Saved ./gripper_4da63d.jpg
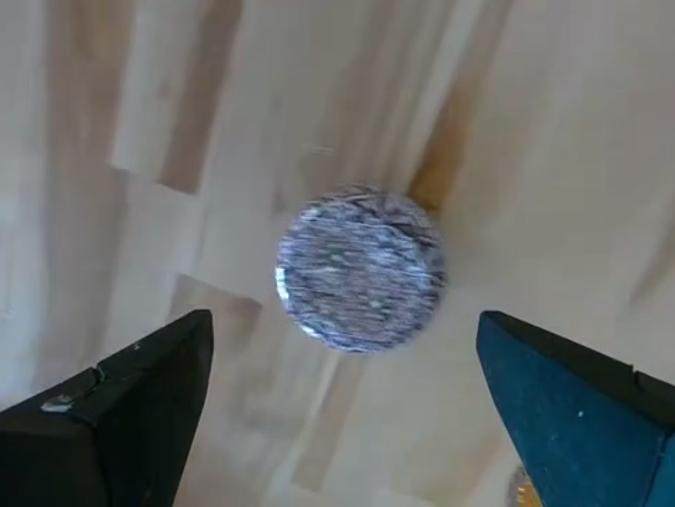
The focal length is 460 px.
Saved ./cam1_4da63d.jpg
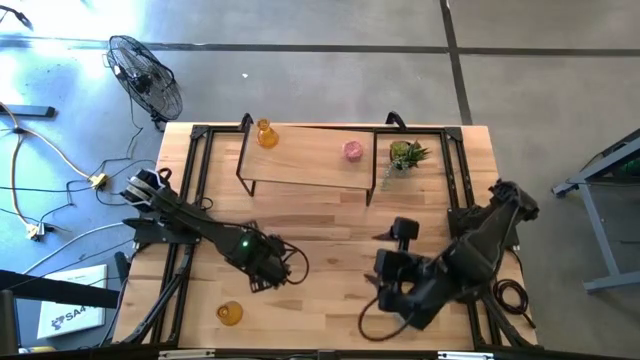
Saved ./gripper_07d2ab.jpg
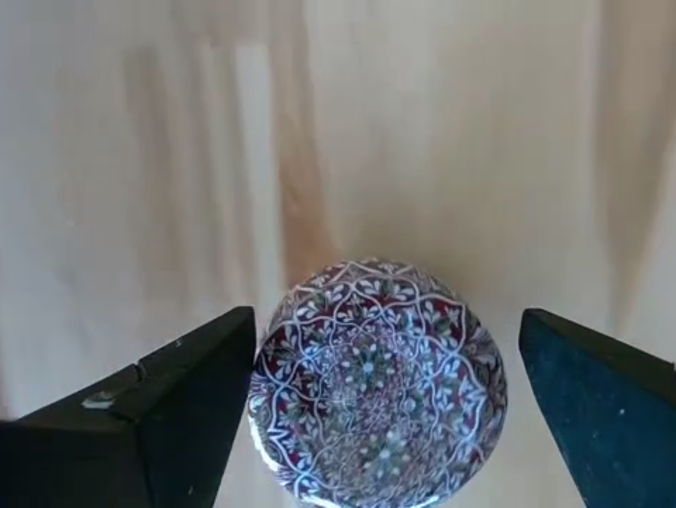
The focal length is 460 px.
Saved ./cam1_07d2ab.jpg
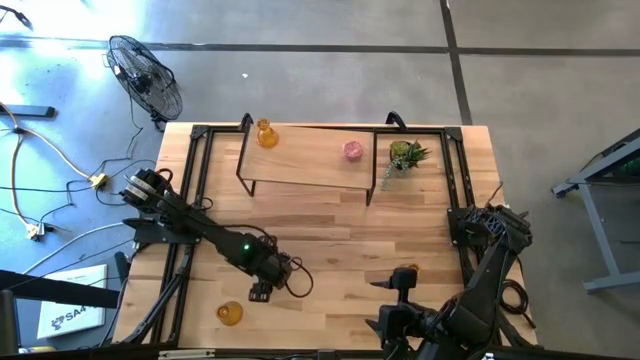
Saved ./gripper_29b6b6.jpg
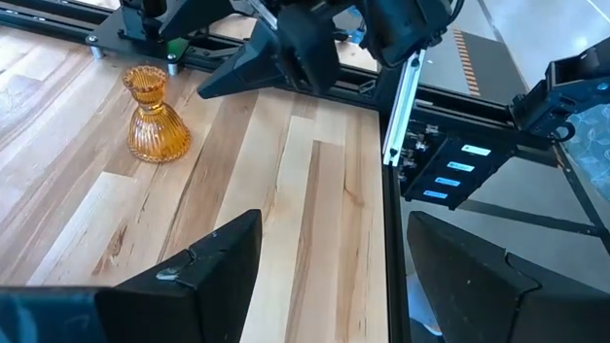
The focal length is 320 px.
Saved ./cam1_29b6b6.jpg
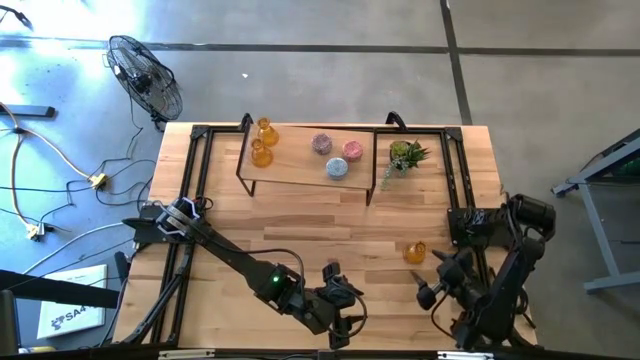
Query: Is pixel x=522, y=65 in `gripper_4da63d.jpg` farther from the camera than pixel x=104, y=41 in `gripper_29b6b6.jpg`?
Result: no
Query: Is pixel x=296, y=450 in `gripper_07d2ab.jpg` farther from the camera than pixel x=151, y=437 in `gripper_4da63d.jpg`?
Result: yes
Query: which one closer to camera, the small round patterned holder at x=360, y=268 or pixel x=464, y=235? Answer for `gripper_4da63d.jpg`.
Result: small round patterned holder at x=360, y=268
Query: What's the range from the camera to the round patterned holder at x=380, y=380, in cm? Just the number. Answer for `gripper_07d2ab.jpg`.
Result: 10.0
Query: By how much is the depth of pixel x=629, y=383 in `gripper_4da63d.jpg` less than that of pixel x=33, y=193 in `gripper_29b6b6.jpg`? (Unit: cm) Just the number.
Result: 23.6
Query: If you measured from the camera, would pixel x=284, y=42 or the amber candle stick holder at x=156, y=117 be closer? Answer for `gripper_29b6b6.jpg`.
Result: pixel x=284, y=42
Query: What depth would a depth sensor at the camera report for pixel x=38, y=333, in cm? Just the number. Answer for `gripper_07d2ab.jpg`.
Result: 14.0
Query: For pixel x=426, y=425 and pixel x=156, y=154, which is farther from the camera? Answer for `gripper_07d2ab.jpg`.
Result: pixel x=156, y=154
